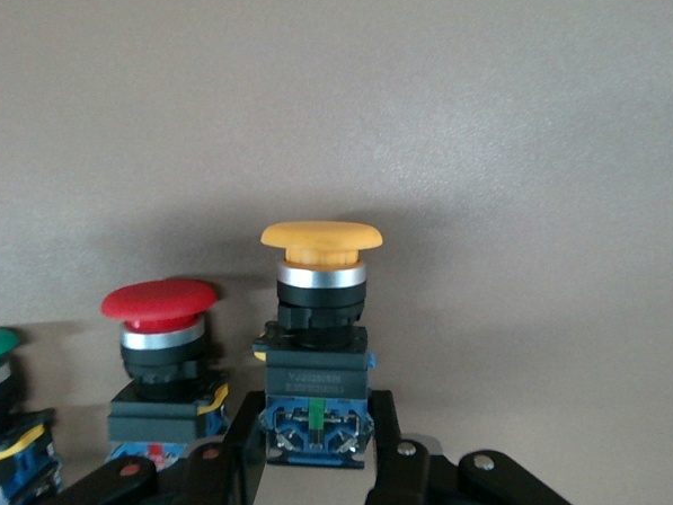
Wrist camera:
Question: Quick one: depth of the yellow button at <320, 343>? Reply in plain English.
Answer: It's roughly 142mm from the lens.

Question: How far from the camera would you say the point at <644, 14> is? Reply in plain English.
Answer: Depth: 157mm.

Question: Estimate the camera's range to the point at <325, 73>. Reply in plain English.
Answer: Depth: 167mm.

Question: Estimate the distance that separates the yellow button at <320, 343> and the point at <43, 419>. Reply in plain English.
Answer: Around 133mm.

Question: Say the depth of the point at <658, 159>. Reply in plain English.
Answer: 163mm or so.

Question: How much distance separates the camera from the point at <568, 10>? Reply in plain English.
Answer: Its depth is about 159mm.

